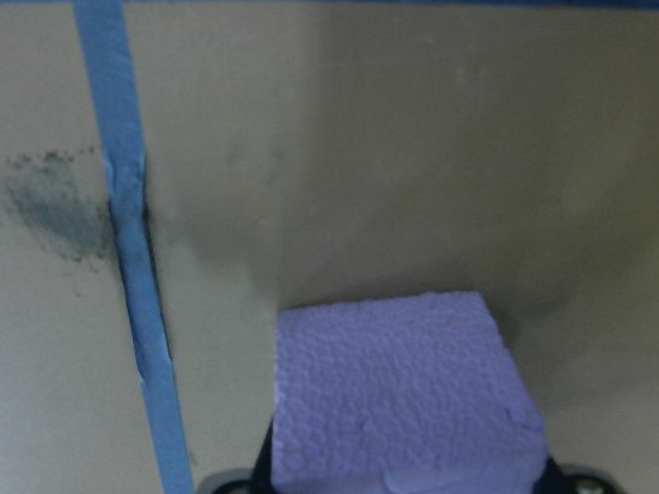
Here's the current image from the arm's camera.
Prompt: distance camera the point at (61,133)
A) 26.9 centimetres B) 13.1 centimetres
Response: B) 13.1 centimetres

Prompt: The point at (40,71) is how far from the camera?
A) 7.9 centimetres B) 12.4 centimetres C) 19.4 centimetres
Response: B) 12.4 centimetres

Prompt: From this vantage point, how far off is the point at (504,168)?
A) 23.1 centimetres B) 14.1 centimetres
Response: B) 14.1 centimetres

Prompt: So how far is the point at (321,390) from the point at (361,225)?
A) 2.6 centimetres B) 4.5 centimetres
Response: B) 4.5 centimetres

